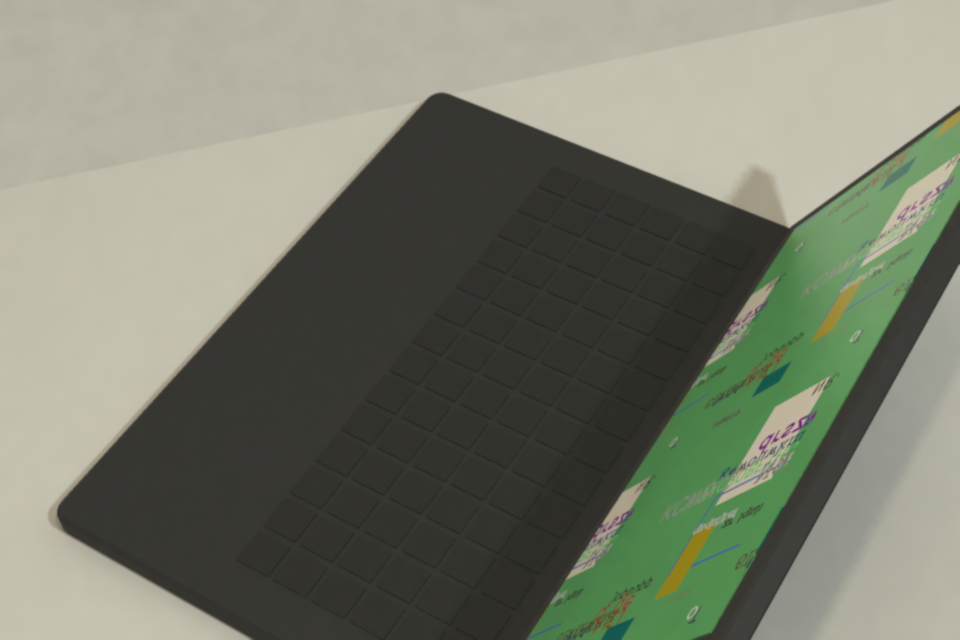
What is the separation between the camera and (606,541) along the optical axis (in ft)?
2.045

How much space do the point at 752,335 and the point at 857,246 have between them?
63 mm

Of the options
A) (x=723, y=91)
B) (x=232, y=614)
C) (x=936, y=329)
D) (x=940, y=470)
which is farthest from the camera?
(x=723, y=91)

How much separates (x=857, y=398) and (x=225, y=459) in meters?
0.300

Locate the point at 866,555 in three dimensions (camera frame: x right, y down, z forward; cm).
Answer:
(16.1, 9.8, 65.9)

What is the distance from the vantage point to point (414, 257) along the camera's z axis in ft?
2.487

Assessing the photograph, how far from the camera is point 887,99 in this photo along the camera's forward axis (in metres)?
0.834

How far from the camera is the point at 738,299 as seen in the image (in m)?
0.735

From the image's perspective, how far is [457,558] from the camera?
65.0 cm

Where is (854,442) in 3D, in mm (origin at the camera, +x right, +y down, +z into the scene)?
(115, 38, 488)

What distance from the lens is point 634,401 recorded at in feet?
2.290

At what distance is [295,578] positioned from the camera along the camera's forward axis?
647mm

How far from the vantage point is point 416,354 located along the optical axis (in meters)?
0.719

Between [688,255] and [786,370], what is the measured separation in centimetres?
17.5

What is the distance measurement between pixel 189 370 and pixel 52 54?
1.450 meters

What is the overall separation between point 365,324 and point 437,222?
71 millimetres

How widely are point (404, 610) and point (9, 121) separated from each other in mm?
1498

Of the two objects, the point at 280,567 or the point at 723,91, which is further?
the point at 723,91

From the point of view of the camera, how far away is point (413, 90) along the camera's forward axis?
78.30 inches

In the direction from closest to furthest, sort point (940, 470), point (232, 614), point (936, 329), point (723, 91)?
point (232, 614) → point (940, 470) → point (936, 329) → point (723, 91)

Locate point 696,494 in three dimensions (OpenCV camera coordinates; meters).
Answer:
(0.077, 0.062, 0.566)

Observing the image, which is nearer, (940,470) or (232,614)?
(232,614)
